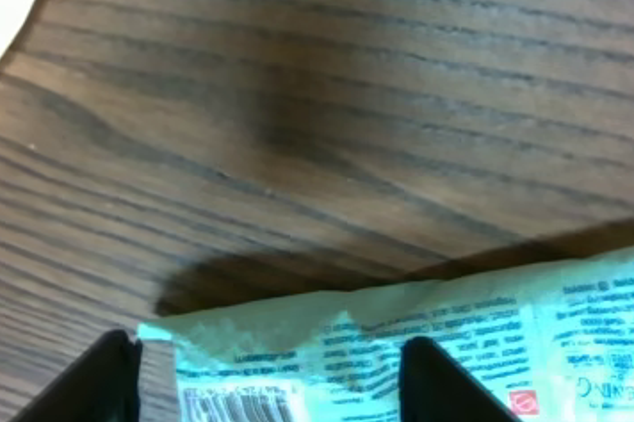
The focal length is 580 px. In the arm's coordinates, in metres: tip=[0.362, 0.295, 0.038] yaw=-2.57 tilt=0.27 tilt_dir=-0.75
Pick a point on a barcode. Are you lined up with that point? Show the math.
Barcode: at (228, 412)
Spot straight below the gripper: (297, 270)
Gap right in the image ≈ -0.014 m
Gap up in the image ≈ -0.023 m
Image right, in the arm's axes = (cos(yaw), sin(yaw)) = (cos(-2.57), sin(-2.57)) = (-0.841, -0.541)
Image up, in the arm's axes = (-sin(yaw), cos(yaw)) = (0.541, -0.841)
Move = gap right × image right + gap up × image up = -0.014 × (-0.841, -0.541) + (-0.023) × (0.541, -0.841) = (-0.001, 0.027) m
Target = tip + move = (0.362, 0.295) + (-0.001, 0.027) = (0.361, 0.322) m
Distance to move = √((-0.001)² + 0.027²) = 0.027 m
Lined up (within 0.02 m)? 0.027 ≥ 0.02, so no
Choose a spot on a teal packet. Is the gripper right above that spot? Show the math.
Teal packet: at (613, 340)
Spot straight below the gripper: (297, 270)
Gap right in the image ≈ 0.061 m
Gap up in the image ≈ -0.002 m
Image right, in the arm's axes = (cos(yaw), sin(yaw)) = (cos(-2.57), sin(-2.57)) = (-0.841, -0.541)
Image up, in the arm's axes = (-sin(yaw), cos(yaw)) = (0.541, -0.841)
Move = gap right × image right + gap up × image up = 0.061 × (-0.841, -0.541) + (-0.002) × (0.541, -0.841) = (-0.052, -0.031) m
Target = tip + move = (0.362, 0.295) + (-0.052, -0.031) = (0.310, 0.264) m
Distance to move = √((-0.052)² + (-0.031)²) = 0.061 m
Lined up (within 0.02 m)? 0.061 ≥ 0.02, so no
